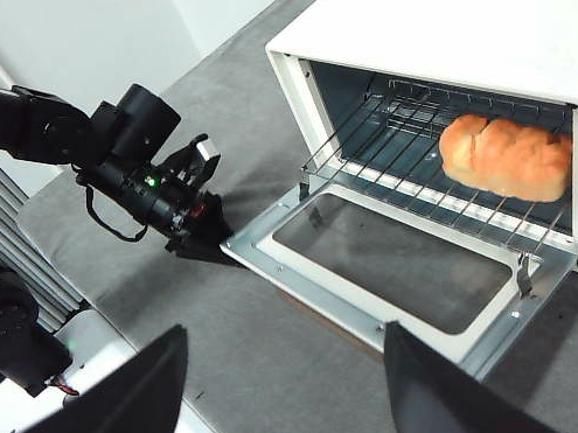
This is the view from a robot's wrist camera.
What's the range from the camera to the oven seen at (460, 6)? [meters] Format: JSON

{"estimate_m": 0.434}

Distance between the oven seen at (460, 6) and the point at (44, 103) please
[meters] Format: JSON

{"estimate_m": 0.364}

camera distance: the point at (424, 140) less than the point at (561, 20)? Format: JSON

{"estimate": false}

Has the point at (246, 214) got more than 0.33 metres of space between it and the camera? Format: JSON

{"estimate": true}

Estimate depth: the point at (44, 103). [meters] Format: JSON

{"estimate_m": 0.463}

